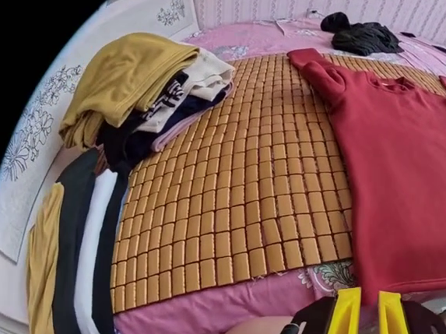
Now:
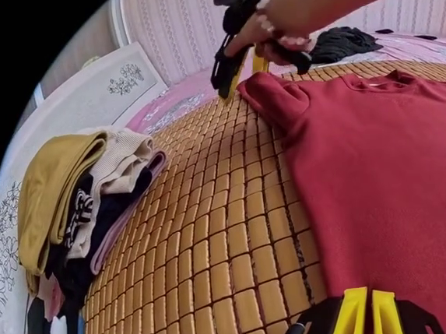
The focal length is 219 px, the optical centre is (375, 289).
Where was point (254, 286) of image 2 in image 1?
[310, 175]
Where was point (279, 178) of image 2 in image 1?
[324, 128]
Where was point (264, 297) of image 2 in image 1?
[316, 181]
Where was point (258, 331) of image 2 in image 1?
[311, 195]
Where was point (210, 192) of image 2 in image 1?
[273, 123]
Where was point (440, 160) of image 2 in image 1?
[418, 143]
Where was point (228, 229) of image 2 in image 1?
[292, 145]
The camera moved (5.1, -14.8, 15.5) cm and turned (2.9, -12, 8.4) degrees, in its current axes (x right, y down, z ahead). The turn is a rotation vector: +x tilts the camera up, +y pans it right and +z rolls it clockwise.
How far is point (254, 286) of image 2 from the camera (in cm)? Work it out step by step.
Same point in image 1: (310, 175)
Lens distortion: too large to triangulate
Estimated depth ≈ 18.0 cm
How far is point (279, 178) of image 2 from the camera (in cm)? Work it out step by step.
Same point in image 1: (324, 128)
Lens distortion: too large to triangulate
Estimated depth ≈ 22.8 cm
